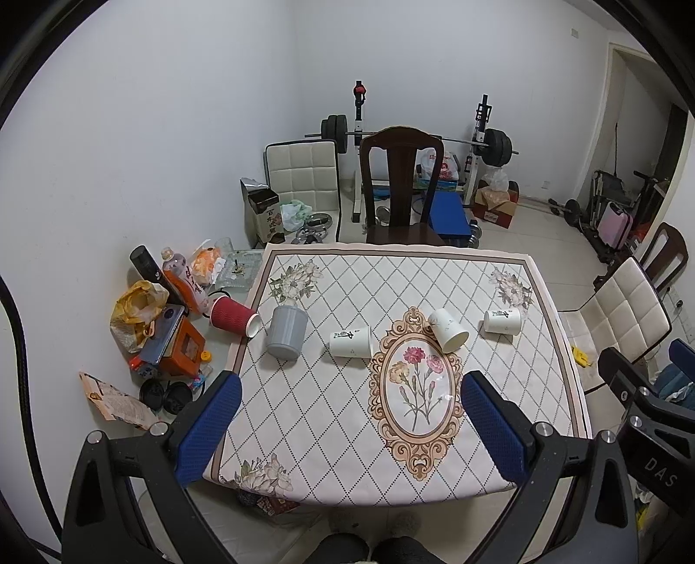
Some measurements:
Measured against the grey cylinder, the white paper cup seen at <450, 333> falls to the right in the image.
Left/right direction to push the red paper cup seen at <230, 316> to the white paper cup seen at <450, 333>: right.
